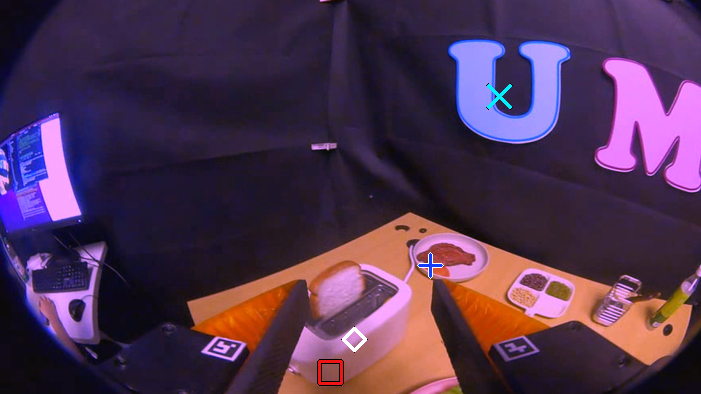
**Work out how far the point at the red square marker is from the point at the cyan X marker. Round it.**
74 cm

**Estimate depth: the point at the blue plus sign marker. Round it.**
59 cm

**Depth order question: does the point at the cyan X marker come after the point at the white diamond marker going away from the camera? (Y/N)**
Y

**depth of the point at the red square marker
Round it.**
26 cm

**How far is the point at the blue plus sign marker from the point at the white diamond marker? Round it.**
37 cm

